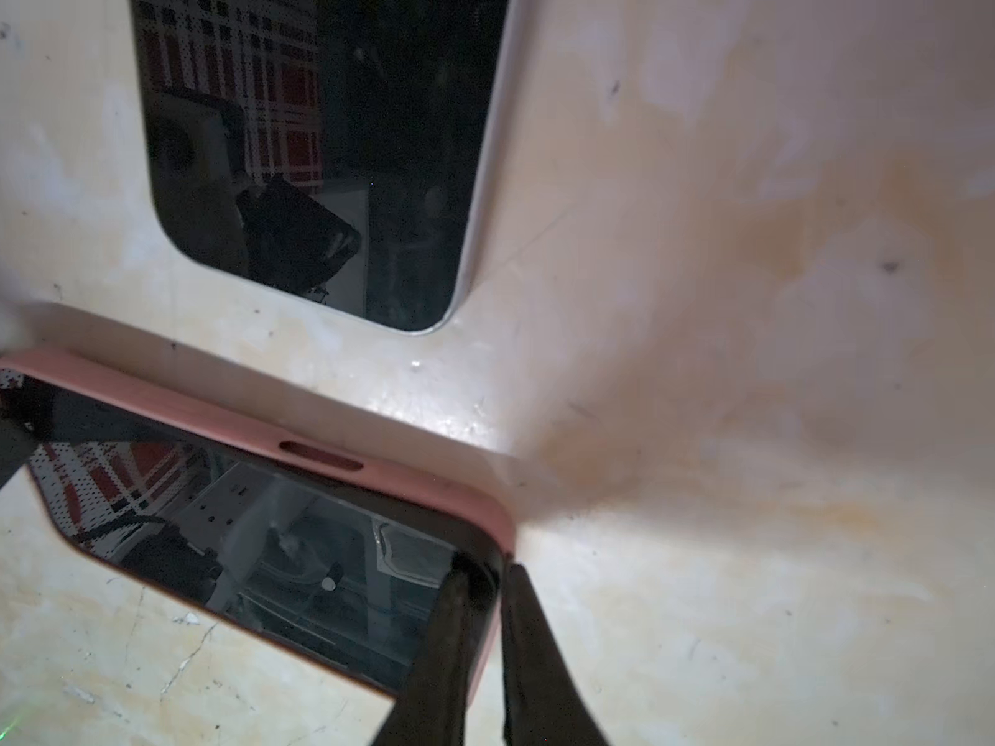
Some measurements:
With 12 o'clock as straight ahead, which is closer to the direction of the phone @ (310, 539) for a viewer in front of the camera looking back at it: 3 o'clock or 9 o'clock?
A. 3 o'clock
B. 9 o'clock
A.
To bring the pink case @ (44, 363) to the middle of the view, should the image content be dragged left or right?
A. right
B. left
A.
